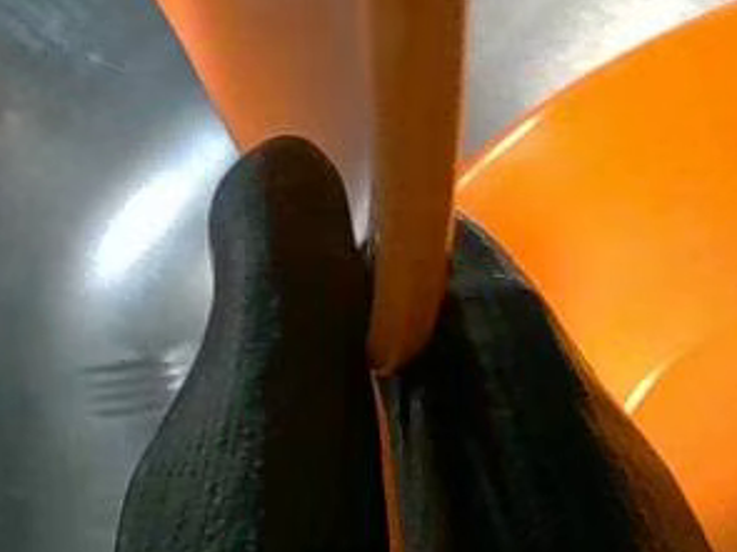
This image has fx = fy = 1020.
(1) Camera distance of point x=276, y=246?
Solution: About 8 cm
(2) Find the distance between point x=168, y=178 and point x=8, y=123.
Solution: About 7 cm
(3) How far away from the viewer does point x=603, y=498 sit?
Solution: About 6 cm
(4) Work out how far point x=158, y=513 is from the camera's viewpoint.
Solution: About 6 cm
